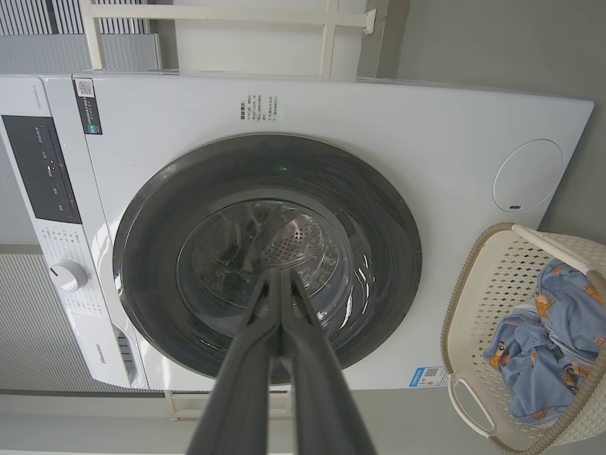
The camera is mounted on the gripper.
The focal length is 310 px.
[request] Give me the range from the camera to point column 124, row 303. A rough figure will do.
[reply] around 47 centimeters
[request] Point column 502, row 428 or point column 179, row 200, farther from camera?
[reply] point column 502, row 428
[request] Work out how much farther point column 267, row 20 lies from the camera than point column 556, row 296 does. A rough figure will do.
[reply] around 62 centimeters
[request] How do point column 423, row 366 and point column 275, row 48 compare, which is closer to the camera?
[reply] point column 423, row 366
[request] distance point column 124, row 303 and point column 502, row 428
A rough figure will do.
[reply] around 58 centimeters
